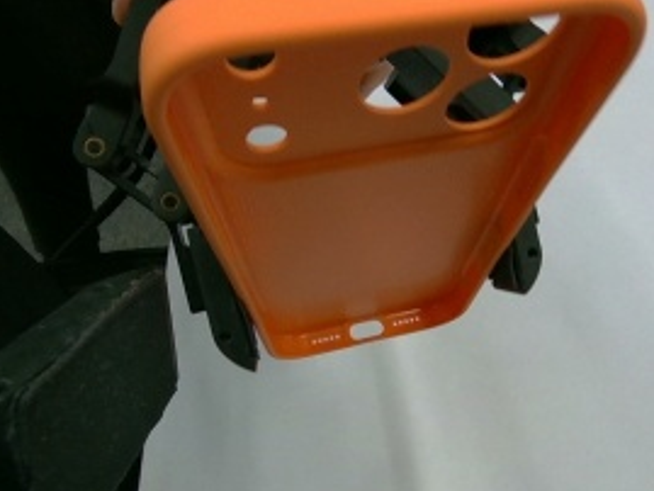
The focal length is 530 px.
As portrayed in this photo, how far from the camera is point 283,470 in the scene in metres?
0.230

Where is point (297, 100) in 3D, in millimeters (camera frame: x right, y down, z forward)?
(-4, -23, 87)

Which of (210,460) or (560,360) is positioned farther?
(560,360)

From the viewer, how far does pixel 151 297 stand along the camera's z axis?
0.086 metres

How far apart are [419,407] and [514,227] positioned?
0.455ft

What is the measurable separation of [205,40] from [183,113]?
18mm

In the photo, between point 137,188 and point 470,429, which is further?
point 470,429

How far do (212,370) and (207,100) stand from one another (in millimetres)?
202

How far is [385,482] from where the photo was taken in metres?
0.224

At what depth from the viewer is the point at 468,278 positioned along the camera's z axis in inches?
6.64

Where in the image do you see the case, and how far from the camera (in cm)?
(378,202), 12.3 cm

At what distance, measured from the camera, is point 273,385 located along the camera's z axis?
257 mm

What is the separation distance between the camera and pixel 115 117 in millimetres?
137

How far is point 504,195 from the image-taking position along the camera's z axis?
13.1 cm

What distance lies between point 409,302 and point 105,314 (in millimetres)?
124

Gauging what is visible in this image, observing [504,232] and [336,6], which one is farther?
[504,232]

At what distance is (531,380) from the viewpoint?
0.824 ft

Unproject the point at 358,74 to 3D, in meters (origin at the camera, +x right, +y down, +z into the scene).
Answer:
(0.005, -0.027, 0.082)
